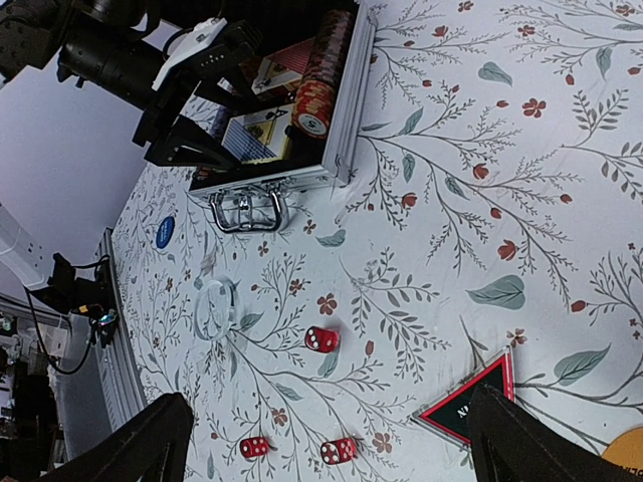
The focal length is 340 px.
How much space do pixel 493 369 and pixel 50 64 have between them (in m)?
0.789

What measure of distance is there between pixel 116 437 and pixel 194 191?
330mm

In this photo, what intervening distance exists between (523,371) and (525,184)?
0.354 ft

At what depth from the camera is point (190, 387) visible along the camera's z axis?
31.8 centimetres

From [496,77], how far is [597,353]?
196 mm

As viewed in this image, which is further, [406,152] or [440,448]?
[406,152]

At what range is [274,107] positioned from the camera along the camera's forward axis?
0.352 m

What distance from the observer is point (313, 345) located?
0.727 feet

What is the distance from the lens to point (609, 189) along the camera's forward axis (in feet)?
0.476

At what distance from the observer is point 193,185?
0.369m

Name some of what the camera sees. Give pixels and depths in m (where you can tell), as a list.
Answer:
- triangular token [467,401]
- case handle [246,209]: 0.312 m

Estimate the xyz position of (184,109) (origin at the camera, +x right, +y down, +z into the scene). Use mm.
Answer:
(-268, -249, 594)

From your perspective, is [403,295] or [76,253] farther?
[76,253]

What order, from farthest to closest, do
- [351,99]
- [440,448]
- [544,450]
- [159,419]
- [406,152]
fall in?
[351,99] > [406,152] > [440,448] > [159,419] > [544,450]

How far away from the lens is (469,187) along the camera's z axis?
20.4 cm

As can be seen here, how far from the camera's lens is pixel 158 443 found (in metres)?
0.078

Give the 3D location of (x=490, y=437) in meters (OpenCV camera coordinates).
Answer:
(0.049, 0.058, 0.081)

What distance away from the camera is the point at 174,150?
0.275 m
